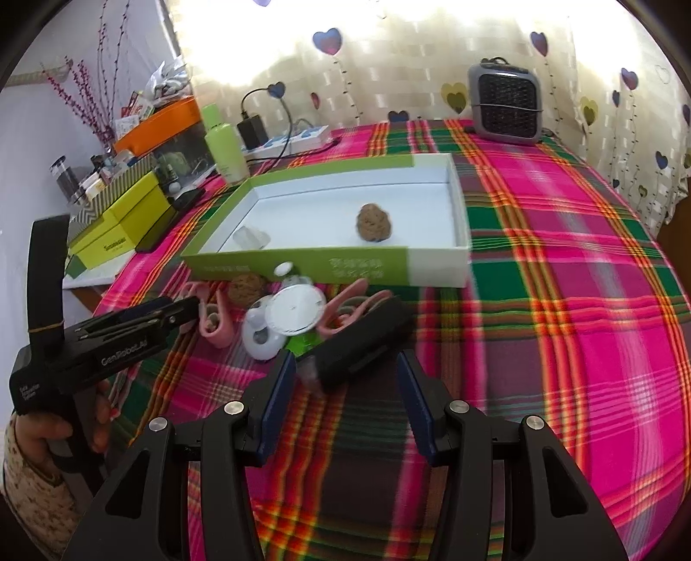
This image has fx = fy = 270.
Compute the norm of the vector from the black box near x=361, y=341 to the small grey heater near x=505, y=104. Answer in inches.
roughly 15.7 inches
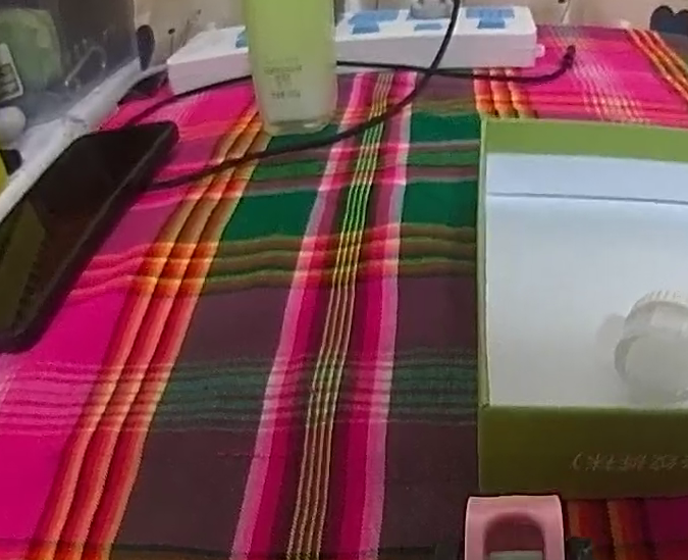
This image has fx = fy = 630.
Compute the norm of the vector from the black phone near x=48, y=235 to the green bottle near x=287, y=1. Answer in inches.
roughly 6.1 inches
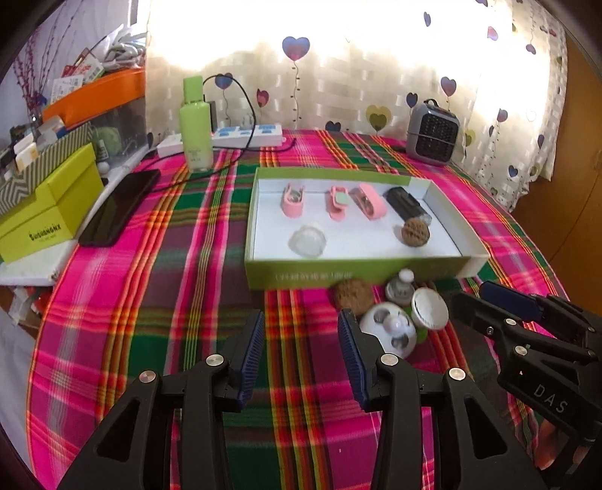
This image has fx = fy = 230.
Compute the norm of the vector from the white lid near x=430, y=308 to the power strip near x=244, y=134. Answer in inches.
roughly 16.0 inches
